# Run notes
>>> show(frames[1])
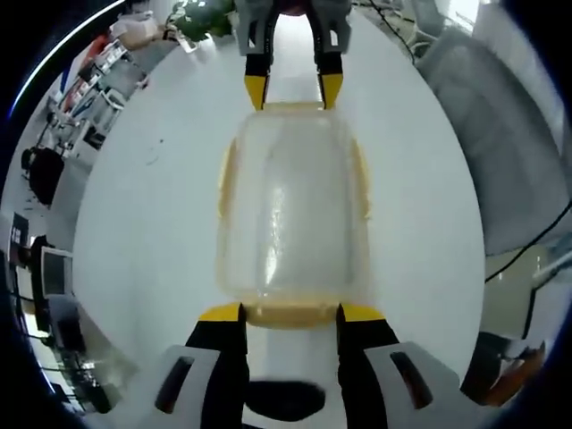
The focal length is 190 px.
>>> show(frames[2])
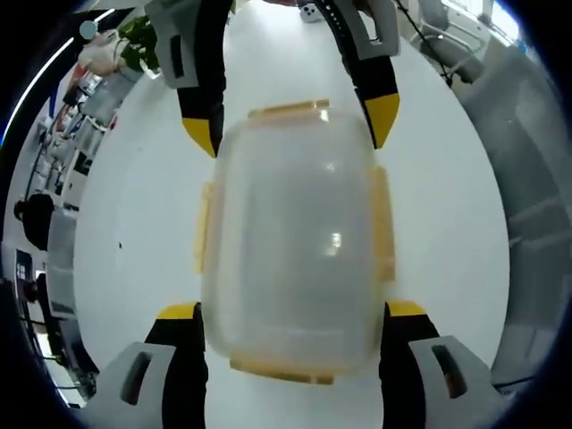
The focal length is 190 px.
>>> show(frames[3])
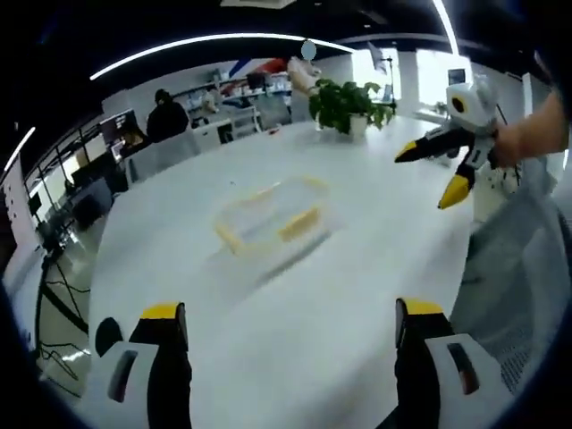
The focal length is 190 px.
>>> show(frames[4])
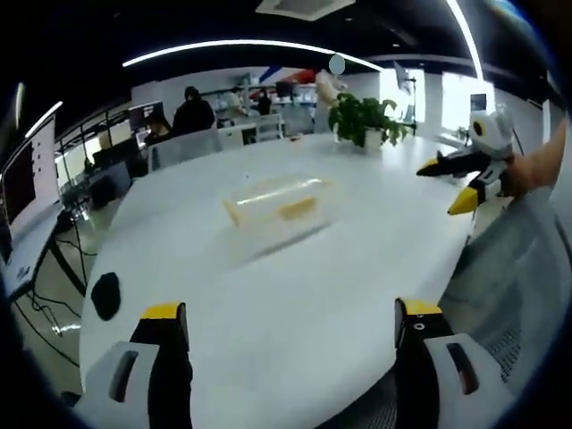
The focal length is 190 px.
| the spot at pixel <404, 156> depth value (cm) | 78.8 |
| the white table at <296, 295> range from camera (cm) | 22.5 |
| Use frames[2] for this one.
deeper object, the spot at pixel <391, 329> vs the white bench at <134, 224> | white bench at <134, 224> |
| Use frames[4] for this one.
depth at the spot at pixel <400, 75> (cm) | 143.6 |
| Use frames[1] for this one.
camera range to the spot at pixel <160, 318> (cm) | 21.8 |
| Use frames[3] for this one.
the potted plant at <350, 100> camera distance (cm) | 64.2 |
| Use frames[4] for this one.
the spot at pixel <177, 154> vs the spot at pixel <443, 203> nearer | spot at pixel <443, 203> |
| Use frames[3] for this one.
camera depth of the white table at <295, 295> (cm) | 23.1 |
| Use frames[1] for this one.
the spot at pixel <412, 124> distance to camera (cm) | 23.2 |
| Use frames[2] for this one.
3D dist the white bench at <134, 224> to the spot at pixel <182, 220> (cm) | 13.1 |
